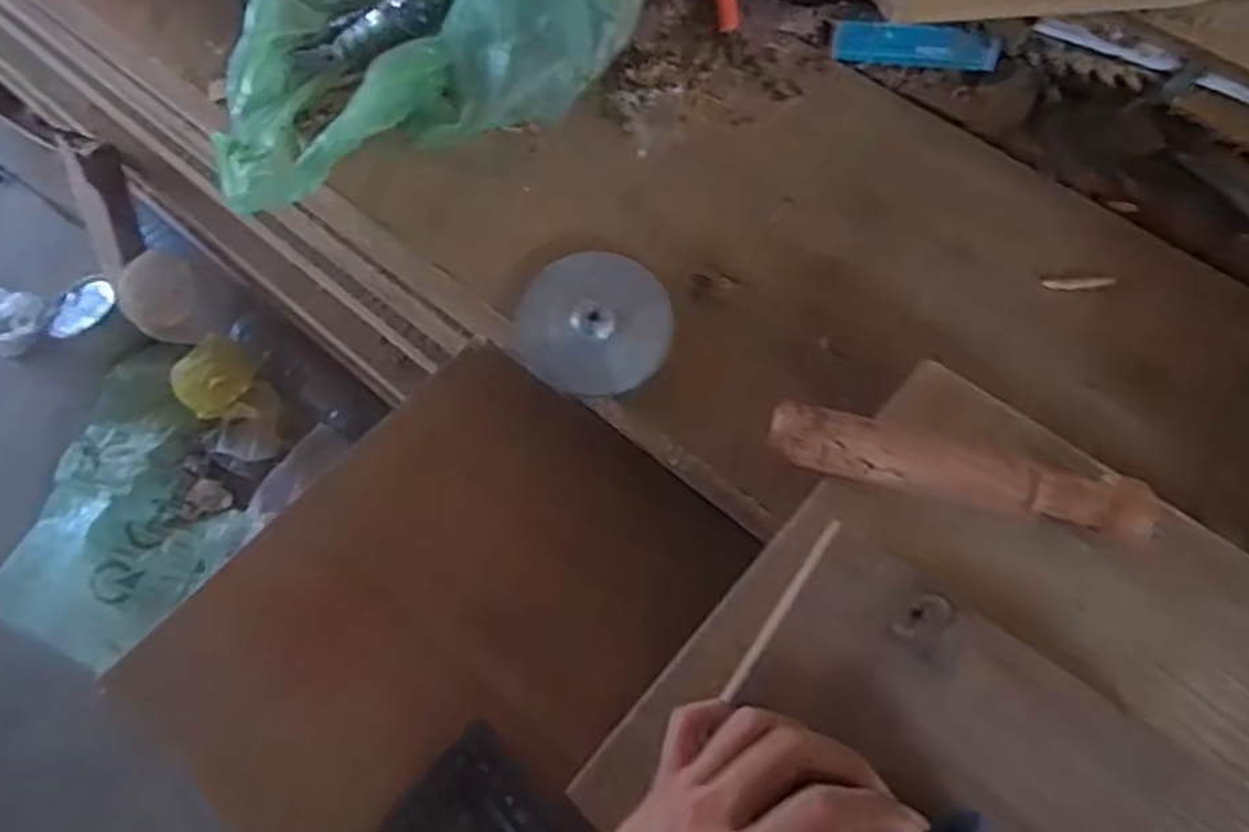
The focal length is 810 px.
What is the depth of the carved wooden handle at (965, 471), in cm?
40.0
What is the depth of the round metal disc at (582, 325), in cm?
48.9
